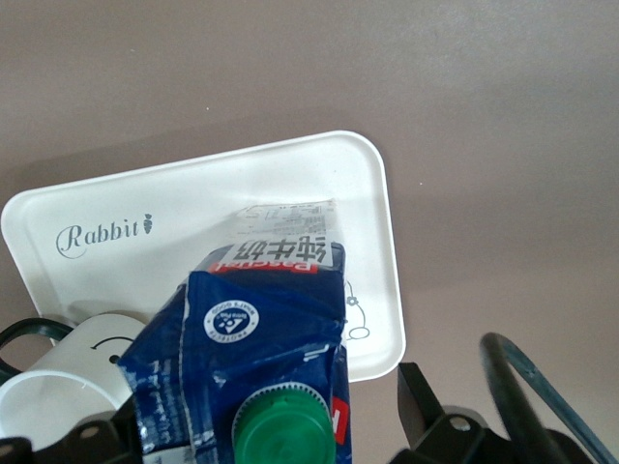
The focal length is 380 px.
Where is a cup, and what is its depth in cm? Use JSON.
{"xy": [35, 413], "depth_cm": 27.4}
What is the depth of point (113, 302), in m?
0.320
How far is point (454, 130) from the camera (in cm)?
28.6
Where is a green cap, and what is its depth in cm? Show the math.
Location: (284, 427)
Opposite edges: (236, 426), (331, 426)
Apparent size = 331 - 236 = 95 px
True size ≈ 2.5 cm
Depth = focal length × true size / apparent size = 380 × 2.5 / 95 = 10.0 cm
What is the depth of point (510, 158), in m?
0.293
